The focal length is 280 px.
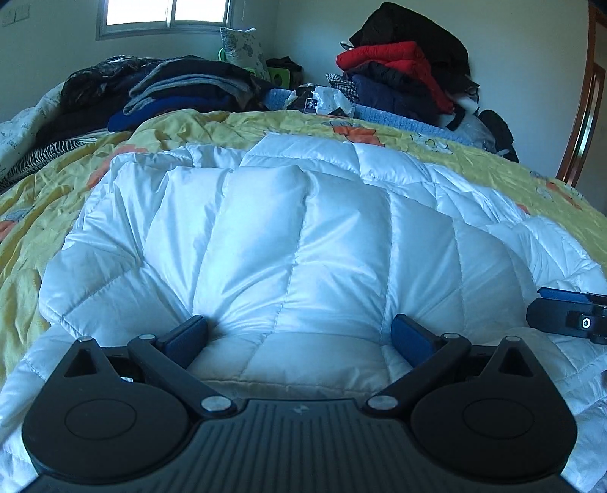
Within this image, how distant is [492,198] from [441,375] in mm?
298

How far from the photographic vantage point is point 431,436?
0.045m

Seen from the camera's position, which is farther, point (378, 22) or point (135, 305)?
point (378, 22)

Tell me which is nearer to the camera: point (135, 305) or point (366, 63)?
point (135, 305)

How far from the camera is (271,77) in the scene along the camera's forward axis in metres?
1.915

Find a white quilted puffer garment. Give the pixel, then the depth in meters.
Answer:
(303, 227), 0.151 meters

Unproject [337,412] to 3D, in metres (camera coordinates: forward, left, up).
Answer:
(0.057, -0.008, -0.036)

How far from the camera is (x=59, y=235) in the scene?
0.170 meters

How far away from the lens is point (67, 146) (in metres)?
0.437

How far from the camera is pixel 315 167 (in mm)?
217

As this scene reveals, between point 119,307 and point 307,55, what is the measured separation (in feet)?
8.464

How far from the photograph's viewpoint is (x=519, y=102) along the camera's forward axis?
129.3 centimetres

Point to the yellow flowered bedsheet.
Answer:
[45,197]

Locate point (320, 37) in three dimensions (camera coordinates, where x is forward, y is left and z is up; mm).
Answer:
(1871, -167, 1796)

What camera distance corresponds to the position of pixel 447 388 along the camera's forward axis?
6.0 centimetres

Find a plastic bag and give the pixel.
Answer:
(323, 101)

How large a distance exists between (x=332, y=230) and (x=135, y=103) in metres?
0.535

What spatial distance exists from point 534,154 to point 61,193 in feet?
7.691

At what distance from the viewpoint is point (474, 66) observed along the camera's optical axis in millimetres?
1354

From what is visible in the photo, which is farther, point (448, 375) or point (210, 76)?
point (210, 76)
